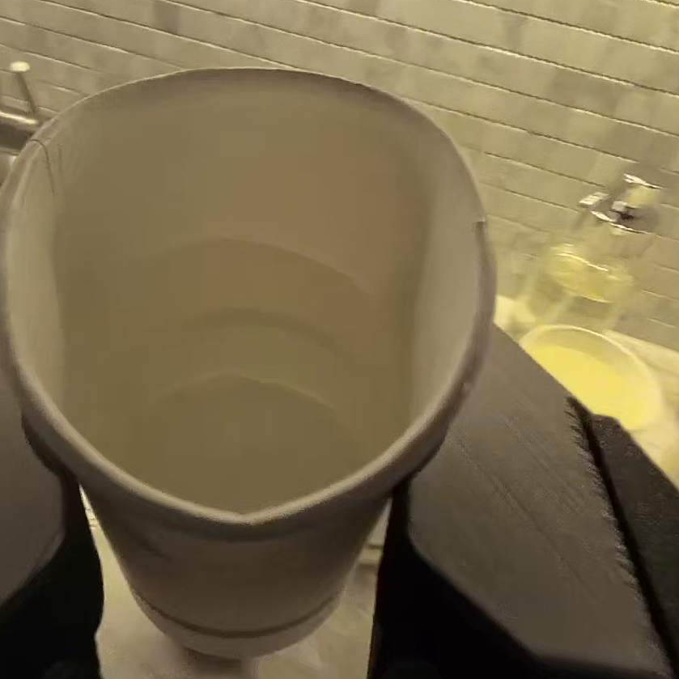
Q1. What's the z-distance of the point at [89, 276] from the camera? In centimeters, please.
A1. 12.1 centimeters

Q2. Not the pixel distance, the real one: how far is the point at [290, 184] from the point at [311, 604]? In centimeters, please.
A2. 8.4 centimeters

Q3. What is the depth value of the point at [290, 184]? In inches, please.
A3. 5.4 inches

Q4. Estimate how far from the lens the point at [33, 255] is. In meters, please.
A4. 0.096 meters

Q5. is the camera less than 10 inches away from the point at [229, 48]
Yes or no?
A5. No

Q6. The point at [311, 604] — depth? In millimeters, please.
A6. 127 millimeters

